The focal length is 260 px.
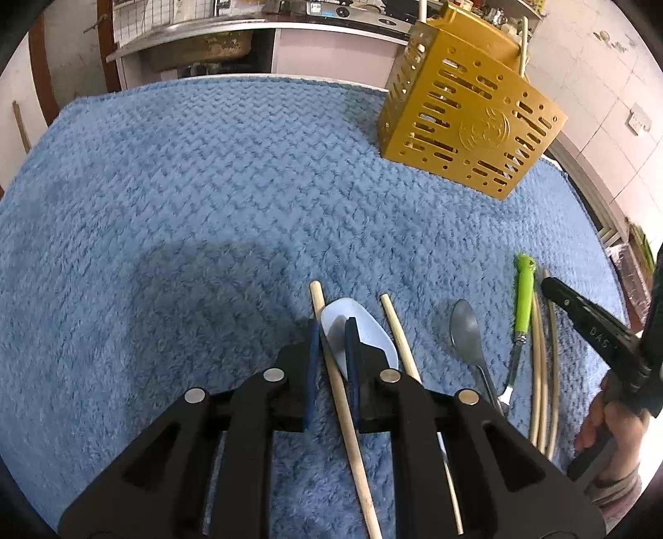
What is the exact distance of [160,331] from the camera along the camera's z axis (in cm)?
11.0

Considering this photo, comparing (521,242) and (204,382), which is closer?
(204,382)

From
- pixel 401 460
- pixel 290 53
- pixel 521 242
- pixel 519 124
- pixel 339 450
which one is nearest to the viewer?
pixel 401 460

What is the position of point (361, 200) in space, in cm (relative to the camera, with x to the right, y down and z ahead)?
(2.2, -4.6, 18.1)

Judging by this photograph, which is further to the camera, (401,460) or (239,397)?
(239,397)

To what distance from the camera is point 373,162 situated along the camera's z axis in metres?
0.21

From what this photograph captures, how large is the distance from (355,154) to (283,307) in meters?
0.15

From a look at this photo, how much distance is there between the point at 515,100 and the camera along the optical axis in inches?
5.34

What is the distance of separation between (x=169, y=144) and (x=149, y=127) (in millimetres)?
54

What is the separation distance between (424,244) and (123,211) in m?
0.22

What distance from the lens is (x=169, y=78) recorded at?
89.5 cm

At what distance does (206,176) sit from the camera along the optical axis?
16.5cm

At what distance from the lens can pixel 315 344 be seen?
4.01 inches

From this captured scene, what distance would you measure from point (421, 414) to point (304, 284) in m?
0.10

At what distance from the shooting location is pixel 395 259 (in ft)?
0.53

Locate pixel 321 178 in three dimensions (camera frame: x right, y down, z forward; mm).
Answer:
(-7, -64, 184)

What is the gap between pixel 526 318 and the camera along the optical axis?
0.15m

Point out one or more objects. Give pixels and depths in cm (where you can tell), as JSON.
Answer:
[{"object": "grey spoon", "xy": [466, 327], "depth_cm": 13.5}, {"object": "green frog-handled utensil", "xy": [524, 290], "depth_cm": 16.7}, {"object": "wooden chopstick", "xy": [352, 435]}, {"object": "pale blue spoon", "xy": [364, 331]}]
